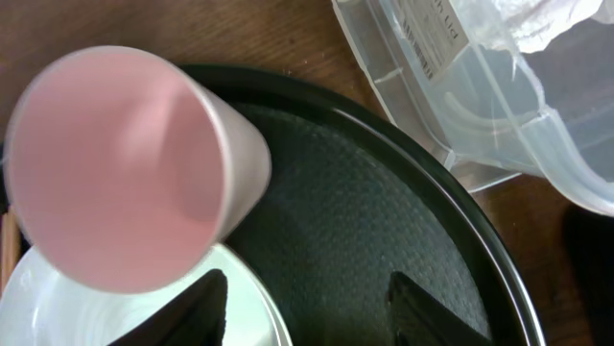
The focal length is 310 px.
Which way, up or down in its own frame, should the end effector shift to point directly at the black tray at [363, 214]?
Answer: Down.
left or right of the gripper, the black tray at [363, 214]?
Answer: Right.
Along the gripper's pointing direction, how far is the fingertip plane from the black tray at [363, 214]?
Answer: 2.9 inches.
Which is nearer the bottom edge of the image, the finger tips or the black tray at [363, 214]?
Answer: The finger tips.
